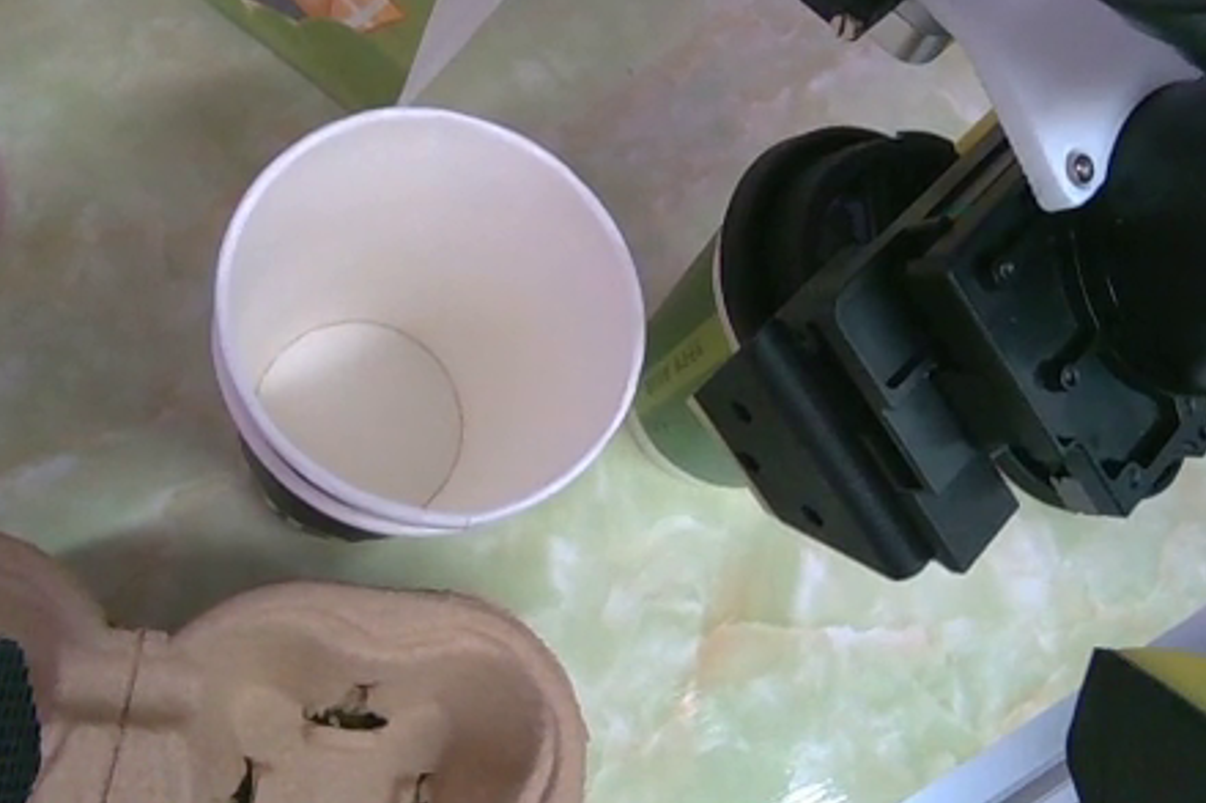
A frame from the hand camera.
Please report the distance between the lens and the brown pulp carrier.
Roughly 26.5 cm from the viewpoint.
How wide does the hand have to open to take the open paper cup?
About 8.8 cm across.
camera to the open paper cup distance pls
Maybe 31.3 cm.
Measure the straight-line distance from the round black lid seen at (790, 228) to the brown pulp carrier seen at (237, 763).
Around 18.9 cm, point to point.
